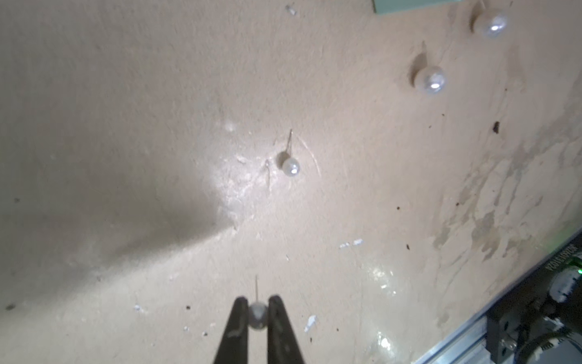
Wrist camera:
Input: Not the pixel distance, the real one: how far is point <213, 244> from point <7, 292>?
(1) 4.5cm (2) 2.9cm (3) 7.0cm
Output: 3
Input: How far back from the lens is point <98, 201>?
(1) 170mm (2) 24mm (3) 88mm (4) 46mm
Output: 3
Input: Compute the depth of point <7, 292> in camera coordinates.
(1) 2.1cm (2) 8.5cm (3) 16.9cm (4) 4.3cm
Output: 2
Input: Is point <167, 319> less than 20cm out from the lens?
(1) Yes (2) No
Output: 1
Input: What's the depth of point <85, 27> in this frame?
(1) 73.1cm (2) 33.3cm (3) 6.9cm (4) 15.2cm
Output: 3
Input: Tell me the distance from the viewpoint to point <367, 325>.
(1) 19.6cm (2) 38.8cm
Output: 1
